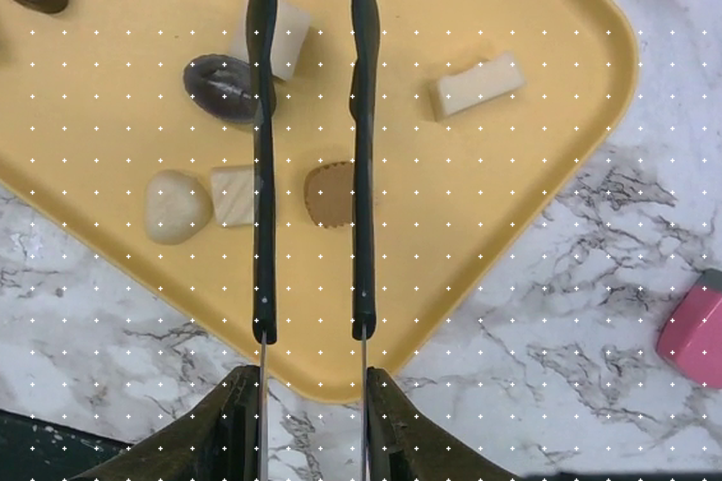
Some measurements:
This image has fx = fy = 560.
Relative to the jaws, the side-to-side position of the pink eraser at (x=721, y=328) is 196 millimetres right.
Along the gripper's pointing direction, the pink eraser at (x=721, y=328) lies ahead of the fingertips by 84 millimetres.
